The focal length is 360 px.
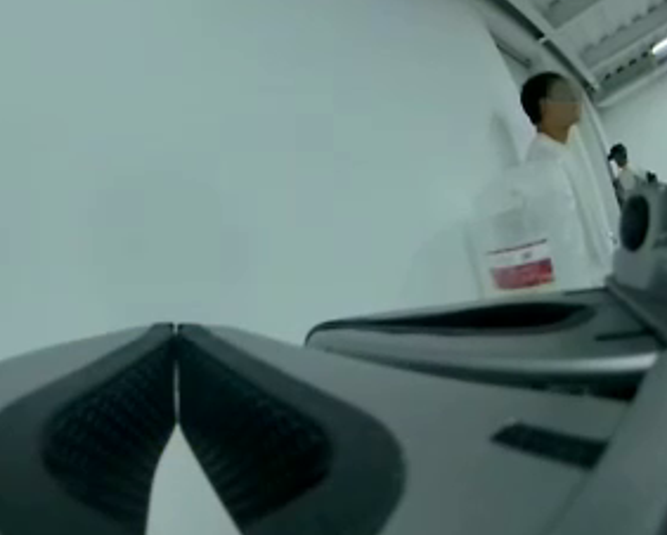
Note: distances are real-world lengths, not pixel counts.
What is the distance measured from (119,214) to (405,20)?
1041 mm

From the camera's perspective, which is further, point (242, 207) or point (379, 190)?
point (379, 190)

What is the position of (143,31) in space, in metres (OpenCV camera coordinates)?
(-0.293, -0.385, 0.442)

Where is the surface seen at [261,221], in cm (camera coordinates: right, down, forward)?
(-10.8, -6.9, 55.1)

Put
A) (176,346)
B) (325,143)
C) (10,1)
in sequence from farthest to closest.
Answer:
(325,143), (10,1), (176,346)

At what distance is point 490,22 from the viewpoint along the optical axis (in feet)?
5.050

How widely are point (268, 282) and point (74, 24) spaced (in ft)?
1.700

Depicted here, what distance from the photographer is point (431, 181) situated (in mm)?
860

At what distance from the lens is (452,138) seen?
0.975m

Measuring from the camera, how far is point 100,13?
0.389 m

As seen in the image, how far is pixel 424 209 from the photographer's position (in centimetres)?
81.8

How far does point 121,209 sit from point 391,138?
60.1 centimetres

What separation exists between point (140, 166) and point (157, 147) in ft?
0.135

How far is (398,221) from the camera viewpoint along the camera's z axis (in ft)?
2.464

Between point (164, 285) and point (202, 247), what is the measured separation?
0.077m

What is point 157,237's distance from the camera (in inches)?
17.35

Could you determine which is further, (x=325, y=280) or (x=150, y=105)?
(x=325, y=280)

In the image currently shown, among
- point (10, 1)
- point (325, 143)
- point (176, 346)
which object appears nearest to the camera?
point (176, 346)

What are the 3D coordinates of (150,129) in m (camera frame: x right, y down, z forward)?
(-0.257, -0.195, 0.442)

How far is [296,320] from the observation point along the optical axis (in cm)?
56.6

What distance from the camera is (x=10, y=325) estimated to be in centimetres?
31.1

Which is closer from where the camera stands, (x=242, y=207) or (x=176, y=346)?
(x=176, y=346)

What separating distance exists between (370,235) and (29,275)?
556mm
